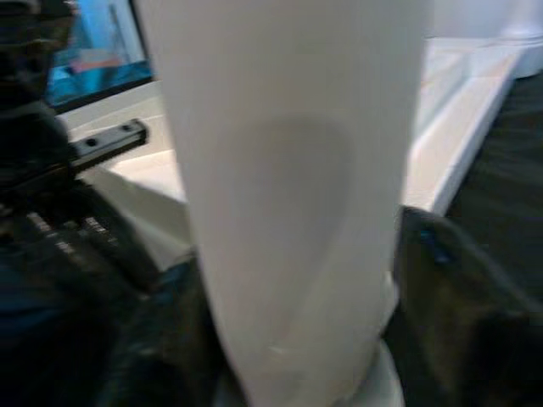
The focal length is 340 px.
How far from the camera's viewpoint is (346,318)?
6.3cm

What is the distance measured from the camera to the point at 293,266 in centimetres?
5.6

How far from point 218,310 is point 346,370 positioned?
0.094 feet

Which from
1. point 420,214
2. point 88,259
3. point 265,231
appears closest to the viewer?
point 265,231

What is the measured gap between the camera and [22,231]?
0.391 ft

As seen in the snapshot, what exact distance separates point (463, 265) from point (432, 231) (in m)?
0.01

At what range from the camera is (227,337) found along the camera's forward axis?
63 mm

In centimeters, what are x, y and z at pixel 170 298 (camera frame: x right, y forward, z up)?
(-1.8, 6.0, -1.8)

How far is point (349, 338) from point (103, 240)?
97 mm

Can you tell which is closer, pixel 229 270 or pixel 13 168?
pixel 229 270

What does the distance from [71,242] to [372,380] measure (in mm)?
104

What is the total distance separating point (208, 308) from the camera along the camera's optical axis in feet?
0.20

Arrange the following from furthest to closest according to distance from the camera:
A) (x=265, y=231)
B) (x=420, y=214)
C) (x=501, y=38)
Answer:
(x=501, y=38)
(x=420, y=214)
(x=265, y=231)

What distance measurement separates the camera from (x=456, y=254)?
65 millimetres

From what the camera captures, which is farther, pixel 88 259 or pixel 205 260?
pixel 88 259

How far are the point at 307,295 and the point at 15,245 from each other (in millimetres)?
109

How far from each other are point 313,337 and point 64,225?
0.11 m

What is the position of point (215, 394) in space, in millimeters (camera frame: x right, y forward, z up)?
(-10, 63, -36)

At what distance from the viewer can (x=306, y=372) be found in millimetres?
65

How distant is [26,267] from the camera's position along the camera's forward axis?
0.11 metres

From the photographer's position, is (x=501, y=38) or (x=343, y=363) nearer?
(x=343, y=363)

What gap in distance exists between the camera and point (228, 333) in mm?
62

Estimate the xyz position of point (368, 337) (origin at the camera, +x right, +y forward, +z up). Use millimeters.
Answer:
(19, 68, -28)
